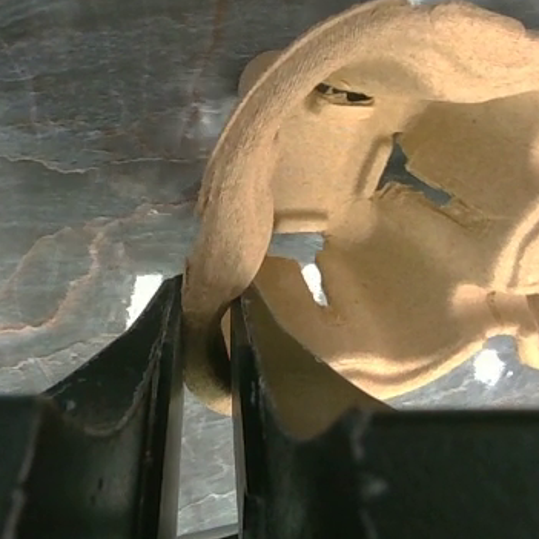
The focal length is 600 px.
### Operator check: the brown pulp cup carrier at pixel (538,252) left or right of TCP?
Right, judging by the image.

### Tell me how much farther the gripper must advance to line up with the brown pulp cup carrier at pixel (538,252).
The brown pulp cup carrier at pixel (538,252) is 0.9 cm ahead.

